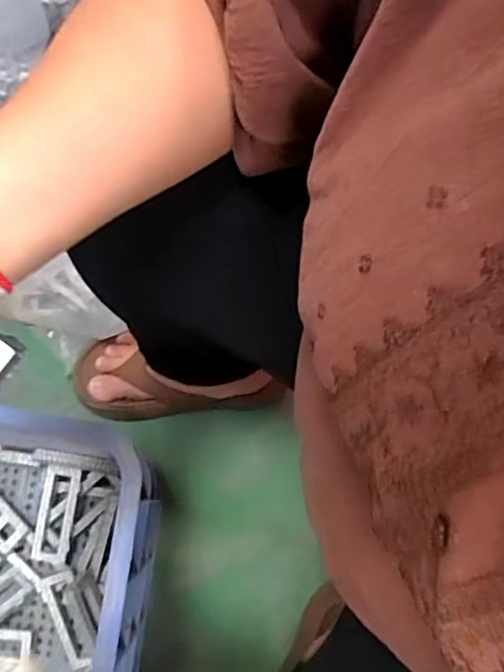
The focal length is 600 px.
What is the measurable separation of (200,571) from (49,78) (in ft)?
1.92

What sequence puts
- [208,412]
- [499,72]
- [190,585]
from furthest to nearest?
[208,412] → [190,585] → [499,72]

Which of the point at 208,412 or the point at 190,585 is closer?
the point at 190,585

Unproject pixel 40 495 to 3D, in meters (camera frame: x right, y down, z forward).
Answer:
(-0.262, 0.197, 0.707)

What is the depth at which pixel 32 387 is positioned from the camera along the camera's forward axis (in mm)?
721

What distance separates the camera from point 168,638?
654mm

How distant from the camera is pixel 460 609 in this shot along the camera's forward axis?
0.18 metres

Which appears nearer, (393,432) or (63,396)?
(393,432)

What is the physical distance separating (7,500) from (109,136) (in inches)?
22.59

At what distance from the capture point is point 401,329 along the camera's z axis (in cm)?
19.9

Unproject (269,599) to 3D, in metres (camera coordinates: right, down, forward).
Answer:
(0.021, 0.316, 0.695)

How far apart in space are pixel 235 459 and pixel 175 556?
14.0cm

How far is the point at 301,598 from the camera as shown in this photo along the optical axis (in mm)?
700

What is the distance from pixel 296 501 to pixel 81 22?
60.2 cm

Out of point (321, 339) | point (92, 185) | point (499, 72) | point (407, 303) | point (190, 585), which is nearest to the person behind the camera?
point (499, 72)

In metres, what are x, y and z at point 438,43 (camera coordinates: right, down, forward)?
(0.055, -0.086, 0.191)

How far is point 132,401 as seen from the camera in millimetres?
704

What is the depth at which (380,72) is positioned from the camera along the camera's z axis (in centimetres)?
21.1

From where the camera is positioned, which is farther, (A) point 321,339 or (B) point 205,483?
(B) point 205,483

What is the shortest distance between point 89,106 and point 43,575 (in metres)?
0.59

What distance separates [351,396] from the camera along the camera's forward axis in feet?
0.75

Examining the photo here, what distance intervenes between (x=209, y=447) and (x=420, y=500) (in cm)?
56.3

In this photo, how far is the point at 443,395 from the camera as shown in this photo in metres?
0.19
